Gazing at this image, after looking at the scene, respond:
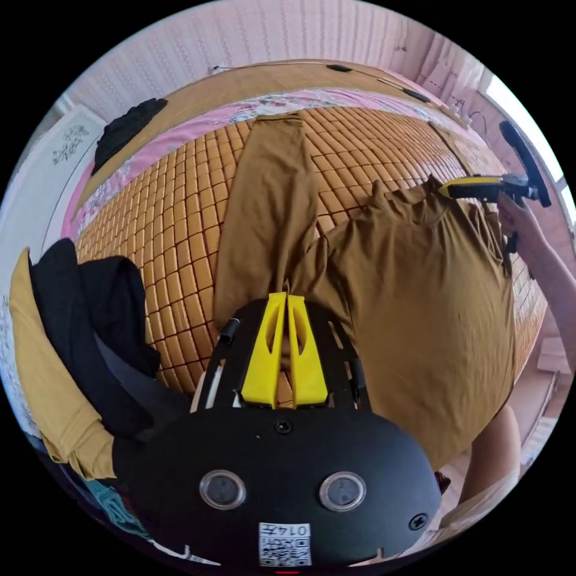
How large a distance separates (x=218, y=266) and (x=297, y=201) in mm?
124

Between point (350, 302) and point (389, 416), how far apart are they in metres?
0.150

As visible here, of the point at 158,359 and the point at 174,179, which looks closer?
the point at 158,359

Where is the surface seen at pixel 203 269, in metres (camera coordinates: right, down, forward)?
(-0.102, -0.028, 0.182)

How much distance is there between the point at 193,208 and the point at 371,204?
0.238m

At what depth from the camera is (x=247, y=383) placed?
63 millimetres

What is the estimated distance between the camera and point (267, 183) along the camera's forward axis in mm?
196

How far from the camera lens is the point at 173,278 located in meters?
0.182

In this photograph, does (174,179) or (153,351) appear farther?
(174,179)

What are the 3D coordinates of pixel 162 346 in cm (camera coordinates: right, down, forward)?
(-16.3, 6.6, 17.1)

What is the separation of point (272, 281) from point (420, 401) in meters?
0.239

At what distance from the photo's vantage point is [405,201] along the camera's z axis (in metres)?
0.182

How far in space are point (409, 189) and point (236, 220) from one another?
0.255m

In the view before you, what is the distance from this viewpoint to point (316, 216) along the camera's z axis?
185 millimetres

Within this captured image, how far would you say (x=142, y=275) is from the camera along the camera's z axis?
0.603 feet

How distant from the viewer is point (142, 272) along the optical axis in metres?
0.184

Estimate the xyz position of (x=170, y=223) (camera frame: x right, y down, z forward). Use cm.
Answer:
(-17.2, -10.1, 19.3)

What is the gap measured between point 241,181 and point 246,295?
0.161 metres

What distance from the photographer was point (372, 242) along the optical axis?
0.572ft

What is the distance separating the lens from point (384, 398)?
0.152m
